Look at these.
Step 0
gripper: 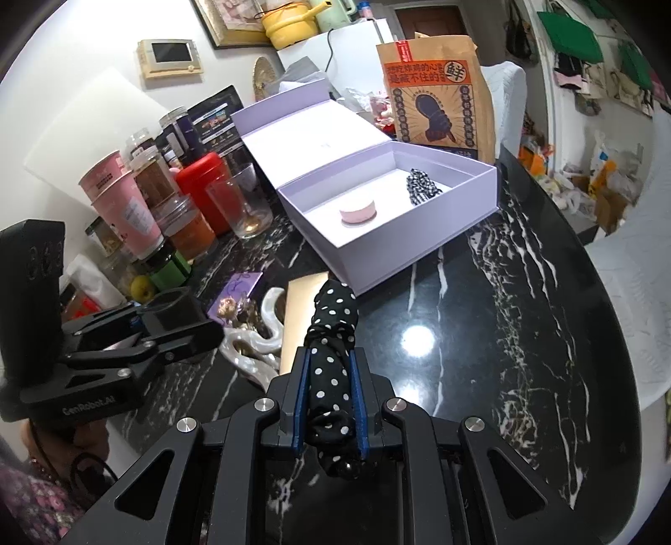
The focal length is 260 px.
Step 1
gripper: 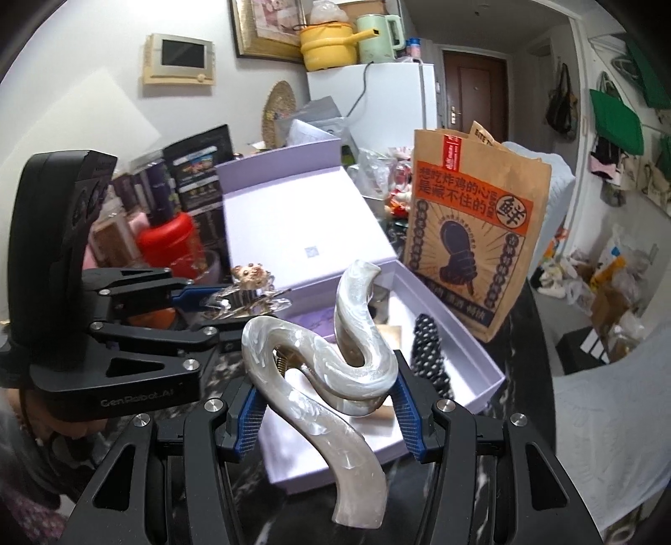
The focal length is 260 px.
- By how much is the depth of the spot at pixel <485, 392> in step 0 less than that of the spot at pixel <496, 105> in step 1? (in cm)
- 217.5 centimeters
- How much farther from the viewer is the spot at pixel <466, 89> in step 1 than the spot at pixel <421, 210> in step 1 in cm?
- 207.2 centimeters
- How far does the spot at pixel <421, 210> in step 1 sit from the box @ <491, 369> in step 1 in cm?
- 19.4 centimeters
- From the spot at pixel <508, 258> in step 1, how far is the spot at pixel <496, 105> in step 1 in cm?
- 382.6 centimeters
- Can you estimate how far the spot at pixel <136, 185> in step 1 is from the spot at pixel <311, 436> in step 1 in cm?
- 40.9 centimeters
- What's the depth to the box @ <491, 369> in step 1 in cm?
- 20.6 centimeters
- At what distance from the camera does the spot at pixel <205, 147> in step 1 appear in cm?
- 37.0 centimeters
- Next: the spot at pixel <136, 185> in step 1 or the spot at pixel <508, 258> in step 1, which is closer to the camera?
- the spot at pixel <508, 258> in step 1
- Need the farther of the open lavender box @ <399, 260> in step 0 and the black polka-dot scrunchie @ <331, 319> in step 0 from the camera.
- the open lavender box
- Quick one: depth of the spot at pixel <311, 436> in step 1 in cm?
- 7.7 centimeters
